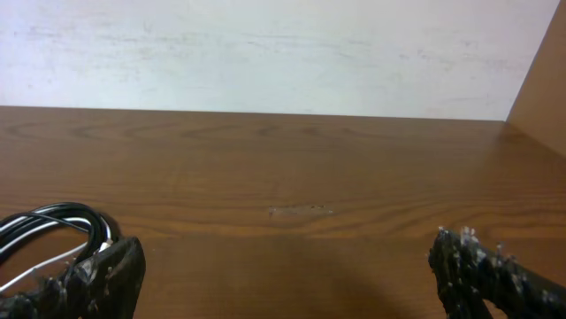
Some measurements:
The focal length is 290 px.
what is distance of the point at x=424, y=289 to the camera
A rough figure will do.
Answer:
0.28 meters.
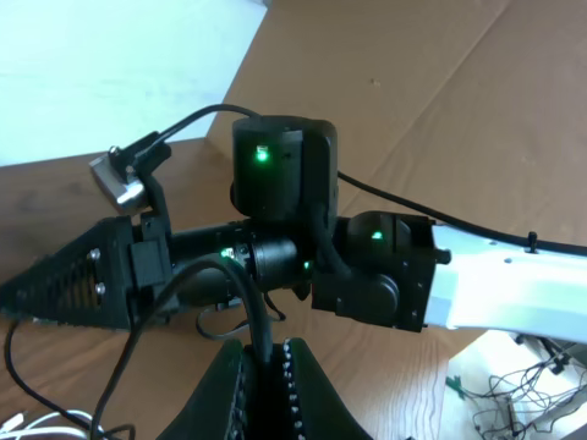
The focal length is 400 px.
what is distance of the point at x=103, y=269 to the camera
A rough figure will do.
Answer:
0.22 meters.
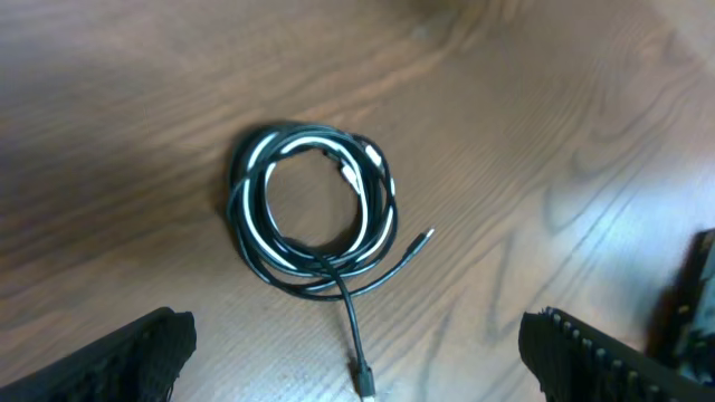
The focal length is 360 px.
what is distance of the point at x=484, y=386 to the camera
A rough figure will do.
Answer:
0.30 meters.
